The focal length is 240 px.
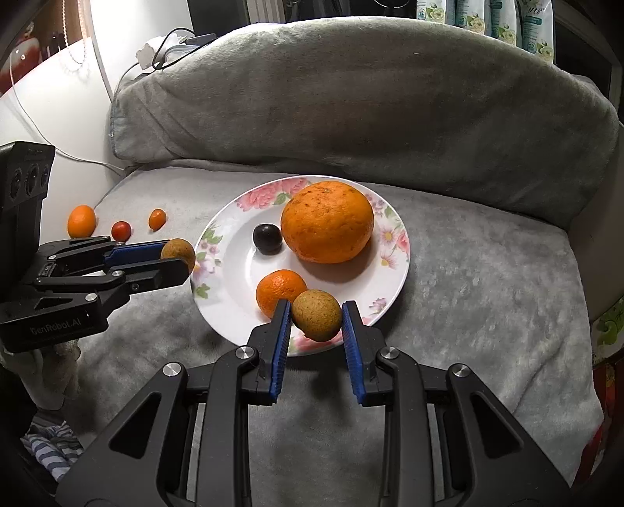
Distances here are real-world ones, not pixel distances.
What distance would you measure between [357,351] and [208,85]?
320 mm

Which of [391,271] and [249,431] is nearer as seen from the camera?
[249,431]

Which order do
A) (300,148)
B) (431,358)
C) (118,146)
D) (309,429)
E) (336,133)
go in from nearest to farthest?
(309,429) → (431,358) → (336,133) → (300,148) → (118,146)

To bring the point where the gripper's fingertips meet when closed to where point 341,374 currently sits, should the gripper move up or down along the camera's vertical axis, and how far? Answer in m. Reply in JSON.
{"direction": "down", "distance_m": 0.049}

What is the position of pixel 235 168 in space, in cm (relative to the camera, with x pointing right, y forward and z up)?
(-11.8, 33.9, 11.9)

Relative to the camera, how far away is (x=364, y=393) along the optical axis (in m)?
0.066

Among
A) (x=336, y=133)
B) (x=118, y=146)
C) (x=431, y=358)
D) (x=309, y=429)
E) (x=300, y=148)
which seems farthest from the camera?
(x=118, y=146)

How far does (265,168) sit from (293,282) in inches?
8.68

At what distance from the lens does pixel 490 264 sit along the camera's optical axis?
0.180 m

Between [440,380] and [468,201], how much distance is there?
0.239 metres

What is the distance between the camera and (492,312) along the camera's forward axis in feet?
0.496

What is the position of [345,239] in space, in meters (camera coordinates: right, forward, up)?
(0.022, 0.164, 0.005)

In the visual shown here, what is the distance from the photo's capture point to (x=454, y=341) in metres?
0.145

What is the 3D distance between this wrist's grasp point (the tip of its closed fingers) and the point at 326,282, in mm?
64

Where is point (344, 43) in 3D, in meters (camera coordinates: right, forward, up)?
(0.029, 0.163, 0.189)

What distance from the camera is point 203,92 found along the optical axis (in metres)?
0.241

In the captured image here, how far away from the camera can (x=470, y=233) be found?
207mm

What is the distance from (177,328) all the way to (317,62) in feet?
0.917

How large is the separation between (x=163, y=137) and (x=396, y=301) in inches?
17.90

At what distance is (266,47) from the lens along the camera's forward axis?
0.599ft

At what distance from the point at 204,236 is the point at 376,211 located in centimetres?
15.8

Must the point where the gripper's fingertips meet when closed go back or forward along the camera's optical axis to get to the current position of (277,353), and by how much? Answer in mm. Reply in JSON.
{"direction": "back", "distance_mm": 48}

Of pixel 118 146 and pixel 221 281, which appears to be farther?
pixel 118 146

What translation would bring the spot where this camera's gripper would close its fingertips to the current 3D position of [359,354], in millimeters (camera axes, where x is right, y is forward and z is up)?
(16, -49, -3)

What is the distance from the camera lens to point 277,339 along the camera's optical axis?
0.287 feet

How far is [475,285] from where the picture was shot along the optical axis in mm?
171

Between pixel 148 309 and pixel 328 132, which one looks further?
pixel 328 132
